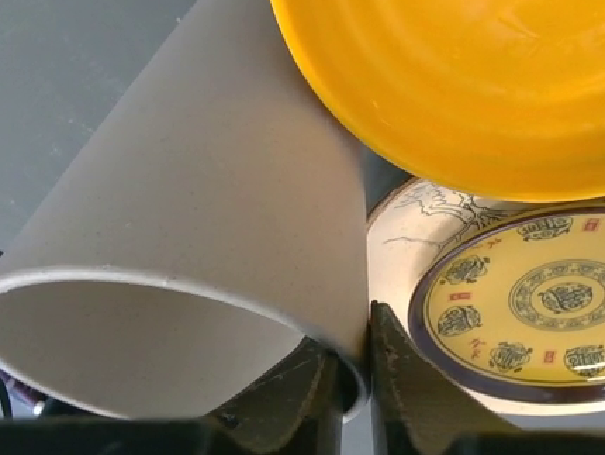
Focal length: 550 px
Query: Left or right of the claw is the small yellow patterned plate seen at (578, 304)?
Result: right
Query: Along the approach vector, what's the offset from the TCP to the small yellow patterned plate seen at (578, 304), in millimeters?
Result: 67 mm
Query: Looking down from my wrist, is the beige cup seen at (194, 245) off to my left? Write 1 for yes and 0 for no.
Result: 1
